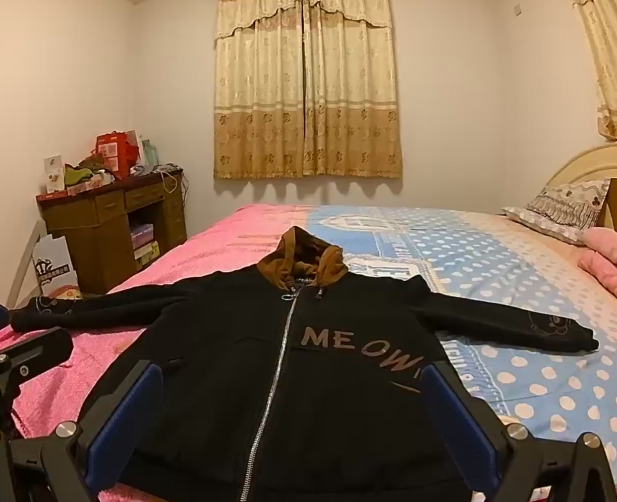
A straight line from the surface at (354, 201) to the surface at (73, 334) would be seven feet long.
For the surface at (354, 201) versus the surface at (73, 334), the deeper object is the surface at (354, 201).
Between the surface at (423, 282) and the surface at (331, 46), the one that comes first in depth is the surface at (423, 282).
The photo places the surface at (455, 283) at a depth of two feet.
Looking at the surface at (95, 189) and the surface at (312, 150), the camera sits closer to the surface at (95, 189).
